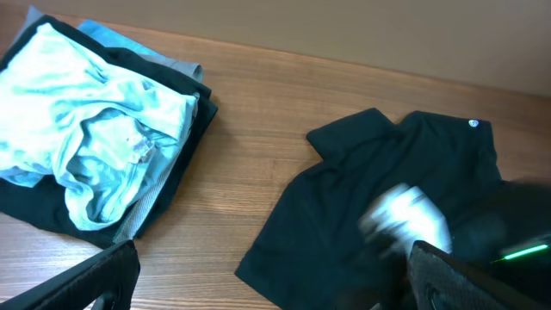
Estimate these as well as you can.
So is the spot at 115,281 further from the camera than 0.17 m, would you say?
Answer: no
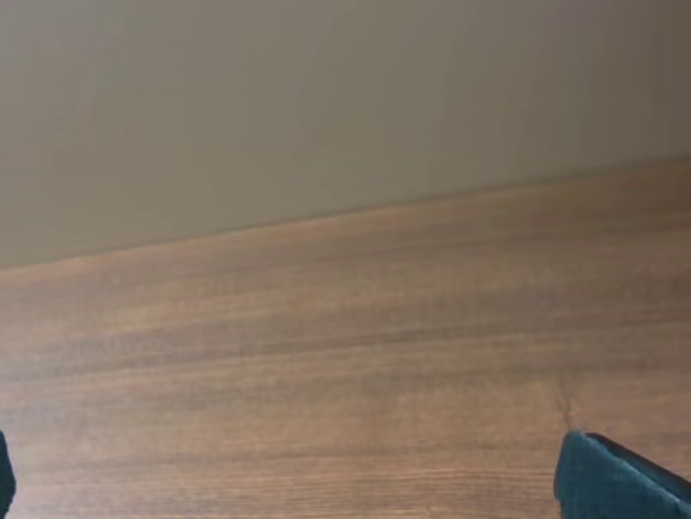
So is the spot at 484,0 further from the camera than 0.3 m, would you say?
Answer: yes
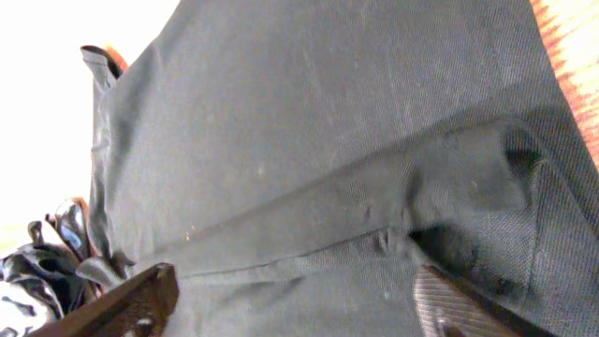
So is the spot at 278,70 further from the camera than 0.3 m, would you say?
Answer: no
